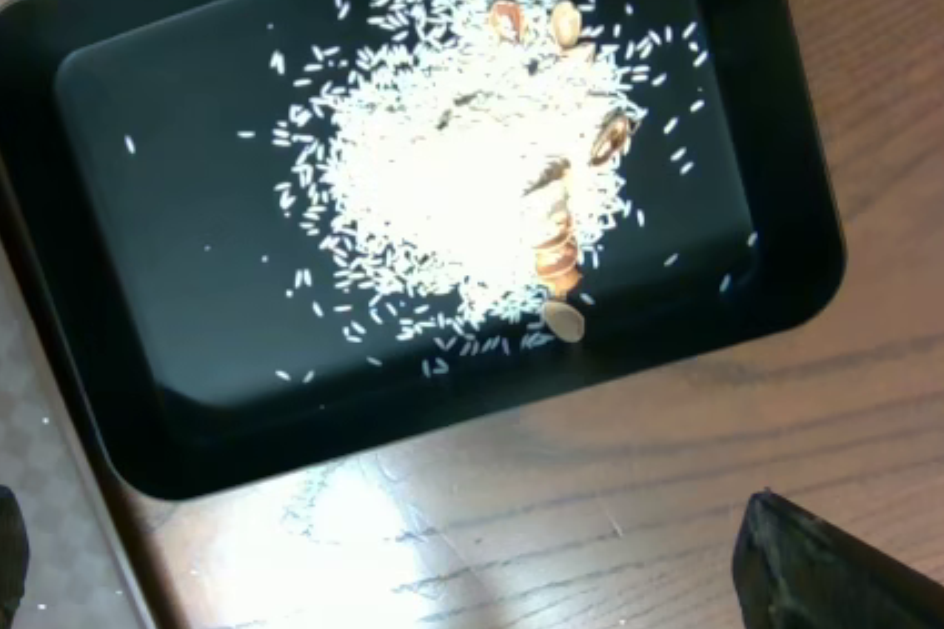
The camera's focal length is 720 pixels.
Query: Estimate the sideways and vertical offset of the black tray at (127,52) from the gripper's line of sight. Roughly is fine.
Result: Adjust 0.10 m left and 0.04 m up.
